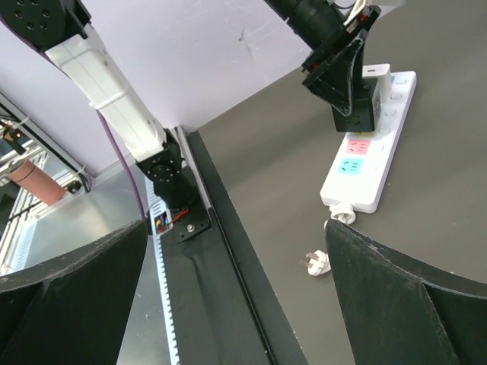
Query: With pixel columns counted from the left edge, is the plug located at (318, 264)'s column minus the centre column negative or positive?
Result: positive
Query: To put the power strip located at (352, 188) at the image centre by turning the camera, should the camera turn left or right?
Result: right
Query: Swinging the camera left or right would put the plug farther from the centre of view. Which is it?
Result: left
